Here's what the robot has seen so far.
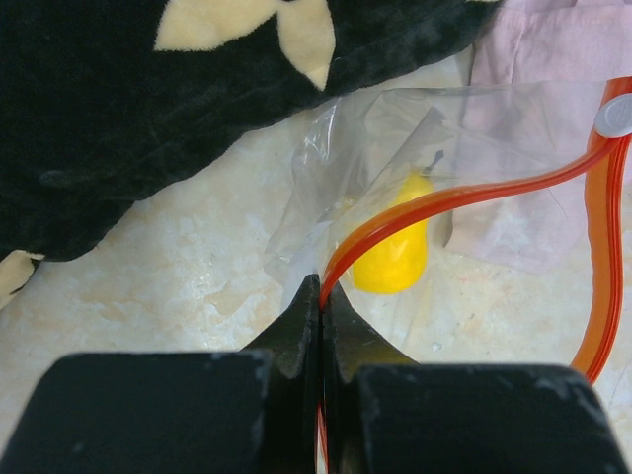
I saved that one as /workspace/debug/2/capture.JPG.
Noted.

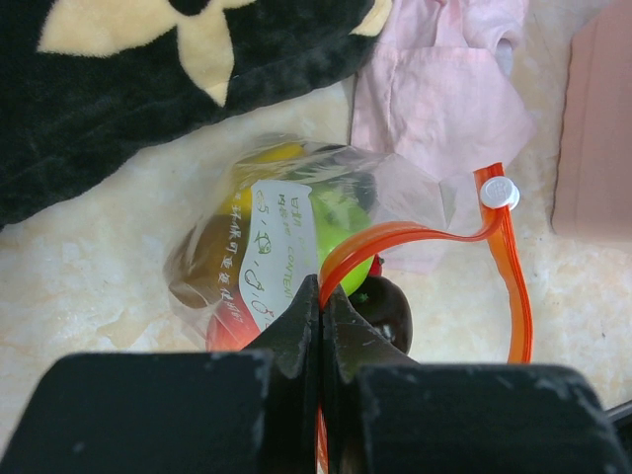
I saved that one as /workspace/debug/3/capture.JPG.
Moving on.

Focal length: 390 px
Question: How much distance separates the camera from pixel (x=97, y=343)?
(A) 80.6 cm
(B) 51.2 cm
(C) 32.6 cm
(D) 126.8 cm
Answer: C

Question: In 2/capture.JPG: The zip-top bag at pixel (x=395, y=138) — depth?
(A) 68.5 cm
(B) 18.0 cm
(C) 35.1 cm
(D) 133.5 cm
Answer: C

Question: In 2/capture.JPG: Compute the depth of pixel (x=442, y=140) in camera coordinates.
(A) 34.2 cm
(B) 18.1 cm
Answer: A

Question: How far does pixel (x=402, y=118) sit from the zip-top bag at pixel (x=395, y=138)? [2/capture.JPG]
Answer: 1.8 cm.

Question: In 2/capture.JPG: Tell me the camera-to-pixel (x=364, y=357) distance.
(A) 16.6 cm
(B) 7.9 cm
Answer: B

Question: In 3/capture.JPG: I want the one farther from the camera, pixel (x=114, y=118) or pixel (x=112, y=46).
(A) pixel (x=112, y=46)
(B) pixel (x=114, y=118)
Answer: B

